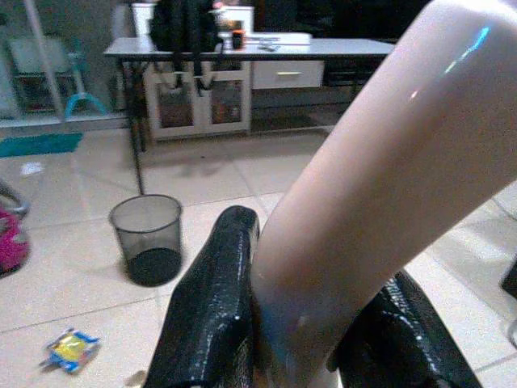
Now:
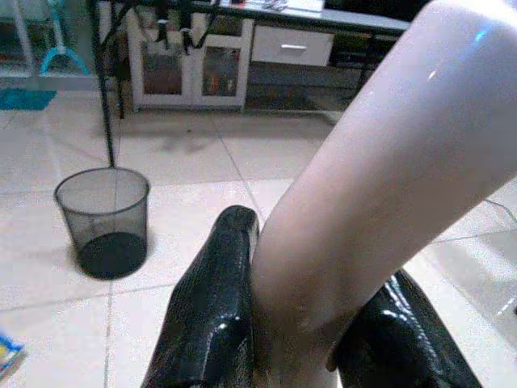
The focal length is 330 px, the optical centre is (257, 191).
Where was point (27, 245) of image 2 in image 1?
[84, 264]
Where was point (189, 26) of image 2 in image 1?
[200, 73]
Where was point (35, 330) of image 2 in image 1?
[104, 327]
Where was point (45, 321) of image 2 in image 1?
[110, 321]
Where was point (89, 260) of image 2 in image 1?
[138, 271]
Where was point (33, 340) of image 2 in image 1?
[104, 335]
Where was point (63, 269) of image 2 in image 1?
[117, 280]
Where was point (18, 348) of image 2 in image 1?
[94, 341]
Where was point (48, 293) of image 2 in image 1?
[108, 300]
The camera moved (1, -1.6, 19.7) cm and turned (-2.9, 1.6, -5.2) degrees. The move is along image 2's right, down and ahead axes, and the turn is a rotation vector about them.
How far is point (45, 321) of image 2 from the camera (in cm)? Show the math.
Match in image 1: (110, 321)
Lens distortion: small
Corrected for the turn = (110, 321) rotated by (2.9, -1.6, 5.2) degrees = (91, 290)
Disparity in x = 91 - 45 = 46 px
Pixels from centre = 91 - 257 = -166 px
Depth = (focal length * move right - pixels from centre * move ahead) / disparity = (330 * 1 - (-166) * 19.7) / 46 = (330 - (-3270.2)) / 46 = 3600.2 / 46 = 78.3 cm
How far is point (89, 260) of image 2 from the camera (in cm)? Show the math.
Match in image 1: (138, 271)
Lens distortion: small
Corrected for the turn = (138, 271) rotated by (2.9, -1.6, 5.2) degrees = (123, 243)
Disparity in x = 123 - 89 = 34 px
Pixels from centre = 123 - 257 = -134 px
Depth = (focal length * move right - pixels from centre * move ahead) / disparity = (330 * 1 - (-134) * 19.7) / 34 = (330 - (-2639.8)) / 34 = 2969.8 / 34 = 87.3 cm
